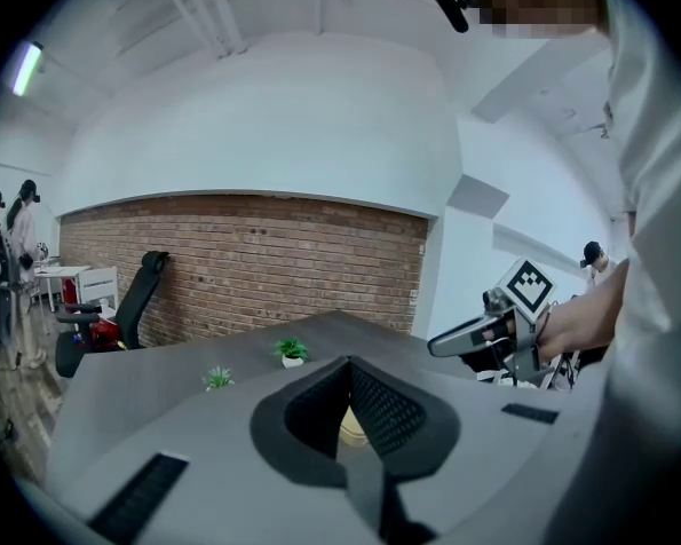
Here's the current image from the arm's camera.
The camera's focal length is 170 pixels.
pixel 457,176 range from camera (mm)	762
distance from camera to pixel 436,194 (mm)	936
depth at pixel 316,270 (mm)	1076
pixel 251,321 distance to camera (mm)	1081
